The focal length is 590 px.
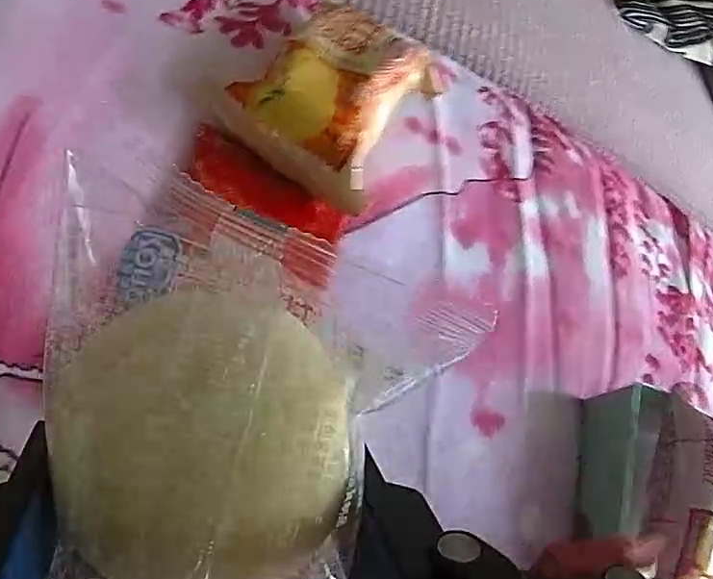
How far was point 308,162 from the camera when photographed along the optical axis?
0.622 feet

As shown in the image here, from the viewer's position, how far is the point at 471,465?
210 millimetres

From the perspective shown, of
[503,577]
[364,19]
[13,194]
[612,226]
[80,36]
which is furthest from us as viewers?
[612,226]

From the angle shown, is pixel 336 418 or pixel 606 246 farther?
pixel 606 246

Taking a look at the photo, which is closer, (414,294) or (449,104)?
(414,294)

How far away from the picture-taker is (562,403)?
247mm

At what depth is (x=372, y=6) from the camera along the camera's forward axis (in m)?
0.304

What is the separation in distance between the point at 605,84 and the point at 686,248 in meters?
0.127

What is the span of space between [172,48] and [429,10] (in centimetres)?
17.9

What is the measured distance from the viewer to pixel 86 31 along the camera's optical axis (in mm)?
186

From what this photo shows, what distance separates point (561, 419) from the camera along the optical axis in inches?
9.58

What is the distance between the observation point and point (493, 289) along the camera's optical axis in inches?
9.69

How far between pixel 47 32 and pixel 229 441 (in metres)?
0.174

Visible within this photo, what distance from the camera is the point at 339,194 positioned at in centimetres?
19.2

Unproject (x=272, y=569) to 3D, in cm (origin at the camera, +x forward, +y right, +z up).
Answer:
(8.7, -1.1, -4.5)

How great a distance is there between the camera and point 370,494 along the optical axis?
0.316ft

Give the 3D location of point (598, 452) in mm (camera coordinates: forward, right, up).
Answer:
(235, 108, -68)

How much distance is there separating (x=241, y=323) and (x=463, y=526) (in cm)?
14.7

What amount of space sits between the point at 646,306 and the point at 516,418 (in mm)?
140

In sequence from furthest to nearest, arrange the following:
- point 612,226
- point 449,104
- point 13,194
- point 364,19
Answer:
point 612,226
point 449,104
point 364,19
point 13,194

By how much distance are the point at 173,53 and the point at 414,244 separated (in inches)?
4.66

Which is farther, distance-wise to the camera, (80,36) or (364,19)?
(364,19)

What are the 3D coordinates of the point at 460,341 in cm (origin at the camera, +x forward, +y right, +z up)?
(21.6, 3.9, -1.9)
